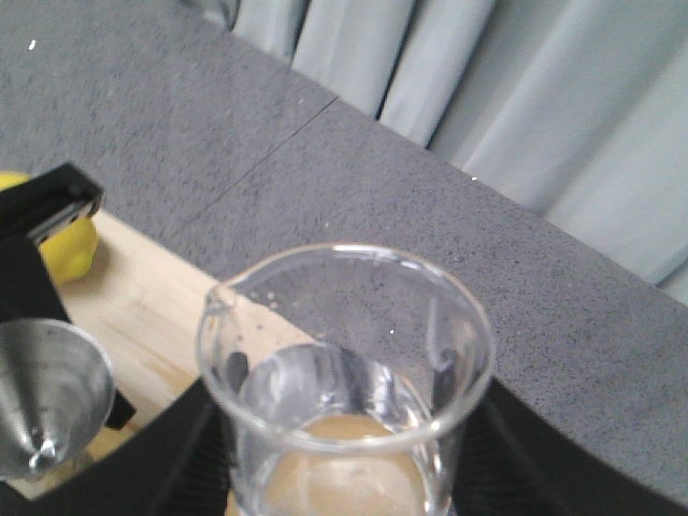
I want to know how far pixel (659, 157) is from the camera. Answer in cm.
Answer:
Approximately 51.2 centimeters.
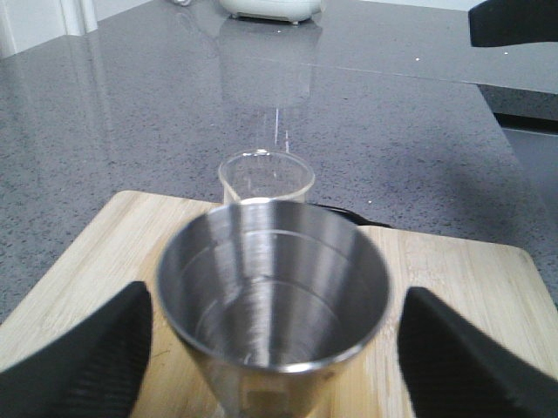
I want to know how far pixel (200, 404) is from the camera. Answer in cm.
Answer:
Approximately 18.1 centimeters.
